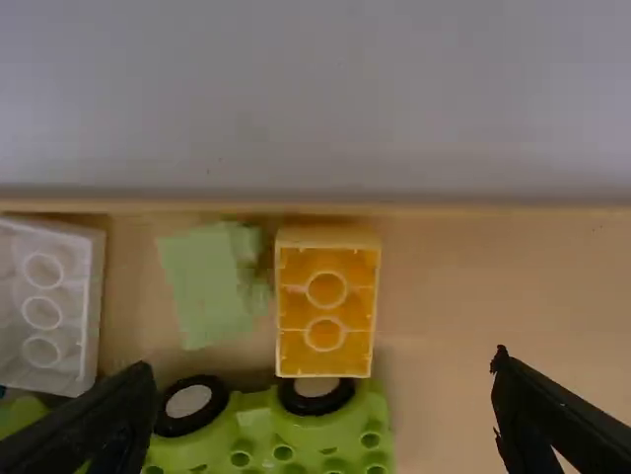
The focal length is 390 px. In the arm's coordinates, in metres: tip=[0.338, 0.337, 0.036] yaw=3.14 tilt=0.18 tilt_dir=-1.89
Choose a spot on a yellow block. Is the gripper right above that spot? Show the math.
Yellow block: pixel (325, 301)
Going straight down, the gripper lands at: (319, 318)
Offset right in the image ≈ 0.002 m
Offset up in the image ≈ 0.006 m
Image right, in the arm's axes = (cos(yaw), sin(yaw)) = (cos(3.14), sin(3.14)) = (-1.000, 0.002)
Image up, in the arm's axes = (-sin(yaw), cos(yaw)) = (-0.002, -1.000)
Move = offset right × image right + offset up × image up = 0.002 × (-1.000, 0.002) + 0.006 × (-0.002, -1.000) = (-0.002, -0.006) m
New position = tip + move = (0.338, 0.337) + (-0.002, -0.006) = (0.336, 0.331) m
Distance to move = √((-0.002)² + (-0.006)²) = 0.006 m
Lined up (within 0.02 m)? 0.006 < 0.02, so yes
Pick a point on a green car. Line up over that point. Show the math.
Green car: pixel (287, 438)
Going straight down, the gripper lands at: (319, 318)
Offset right in the image ≈ -0.012 m
Offset up in the image ≈ -0.047 m
Image right, in the arm's axes = (cos(yaw), sin(yaw)) = (cos(3.14), sin(3.14)) = (-1.000, 0.002)
Image up, in the arm's axes = (-sin(yaw), cos(yaw)) = (-0.002, -1.000)
Move = offset right × image right + offset up × image up = -0.012 × (-1.000, 0.002) + (-0.047) × (-0.002, -1.000) = (0.012, 0.047) m
New position = tip + move = (0.338, 0.337) + (0.012, 0.047) = (0.350, 0.384) m
Distance to move = √(0.012² + 0.047²) = 0.049 m
Lined up to begin with (within 0.02 m)? 0.049 ≥ 0.02, so no
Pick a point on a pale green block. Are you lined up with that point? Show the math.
Pale green block: pixel (208, 281)
Going straight down, the gripper lands at: (319, 318)
Offset right in the image ≈ -0.037 m
Offset up in the image ≈ 0.011 m
Image right, in the arm's axes = (cos(yaw), sin(yaw)) = (cos(3.14), sin(3.14)) = (-1.000, 0.002)
Image up, in the arm's axes = (-sin(yaw), cos(yaw)) = (-0.002, -1.000)
Move = offset right × image right + offset up × image up = -0.037 × (-1.000, 0.002) + 0.011 × (-0.002, -1.000) = (0.037, -0.011) m
New position = tip + move = (0.338, 0.337) + (0.037, -0.011) = (0.375, 0.326) m
Distance to move = √(0.037² + (-0.011)²) = 0.039 m
Lined up (within 0.02 m)? 0.039 ≥ 0.02, so no
